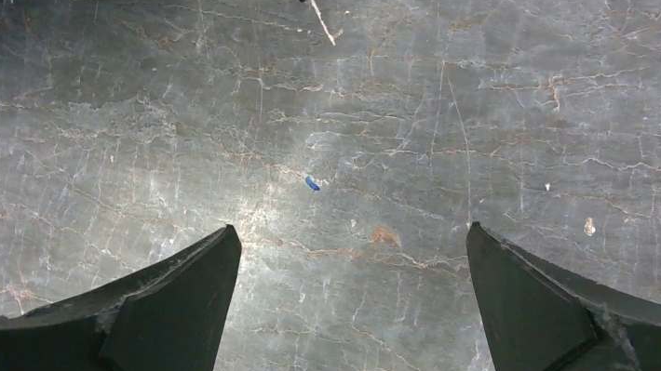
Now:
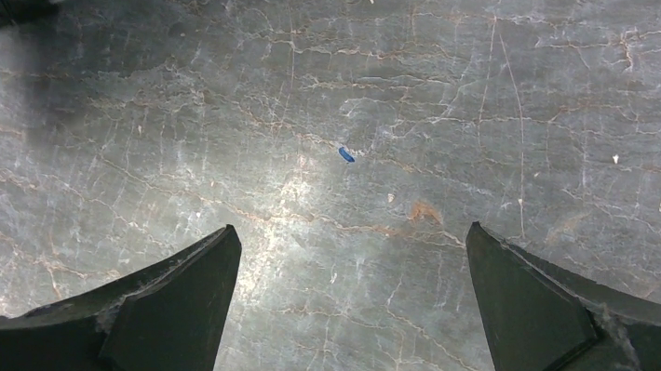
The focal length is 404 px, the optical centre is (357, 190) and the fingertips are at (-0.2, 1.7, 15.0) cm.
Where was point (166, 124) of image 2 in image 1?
[139, 154]
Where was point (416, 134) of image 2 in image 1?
[376, 165]
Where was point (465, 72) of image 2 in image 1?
[417, 109]
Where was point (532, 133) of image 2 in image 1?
[477, 164]
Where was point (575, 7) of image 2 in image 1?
[511, 55]
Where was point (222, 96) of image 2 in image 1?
[194, 128]
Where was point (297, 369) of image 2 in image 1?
out of view
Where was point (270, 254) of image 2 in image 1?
[242, 277]
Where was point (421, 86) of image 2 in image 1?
[379, 122]
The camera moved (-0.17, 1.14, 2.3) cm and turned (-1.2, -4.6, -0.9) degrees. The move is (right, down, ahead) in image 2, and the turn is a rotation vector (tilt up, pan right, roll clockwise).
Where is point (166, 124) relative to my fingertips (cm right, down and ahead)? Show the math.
Match in image 1: (139, 154)
Lens distortion: small
Corrected for the turn = (139, 154) rotated by (1.2, 4.6, 0.9) degrees = (179, 144)
Shift in y = 144 - 124 = 20 px
Pixels from centre = 144 - 190 = -46 px
Depth = (focal length * move down - pixels from centre * move ahead) / shift = (404 * 1.14 - (-46) * 2.3) / 20 = (460.56 - (-105.8)) / 20 = 566.36 / 20 = 28.3 cm
Right of the camera = (x - centre x) * depth / focal length = (166 - 357) * 28.3 / 404 = -13.4 cm
Down from the camera = (y - centre y) * depth / focal length = (124 - 190) * 28.3 / 404 = -4.6 cm
From the fingertips = (right, down, depth) - fingertips = (-13.4, -4.6, 28.3) - (-0.2, 1.7, 15.0) = (-13.2, -6.3, 13.3) cm
Between the fingers? no
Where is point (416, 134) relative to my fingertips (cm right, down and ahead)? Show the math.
Match in image 1: (376, 165)
Lens distortion: small
Corrected for the turn = (376, 165) rotated by (1.2, 4.6, 0.9) degrees = (409, 157)
Shift in y = 157 - 134 = 23 px
Pixels from centre = 157 - 190 = -33 px
Depth = (focal length * move down - pixels from centre * move ahead) / shift = (404 * 1.14 - (-33) * 2.3) / 23 = (460.56 - (-75.9)) / 23 = 536.46 / 23 = 23.3 cm
Right of the camera = (x - centre x) * depth / focal length = (416 - 357) * 23.3 / 404 = 3.4 cm
Down from the camera = (y - centre y) * depth / focal length = (134 - 190) * 23.3 / 404 = -3.2 cm
From the fingertips = (right, down, depth) - fingertips = (3.4, -3.2, 23.3) - (-0.2, 1.7, 15.0) = (3.6, -4.9, 8.3) cm
Between the fingers? no
